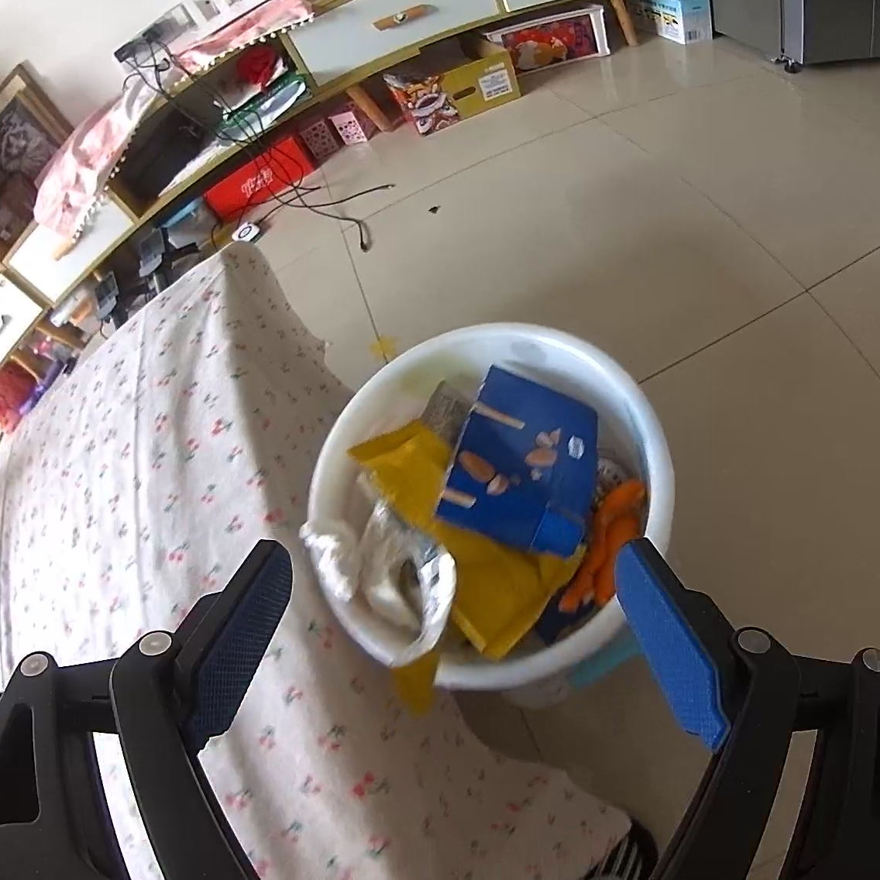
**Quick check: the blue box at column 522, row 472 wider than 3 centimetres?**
yes

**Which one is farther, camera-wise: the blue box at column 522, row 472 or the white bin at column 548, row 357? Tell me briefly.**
The white bin sits farther back.

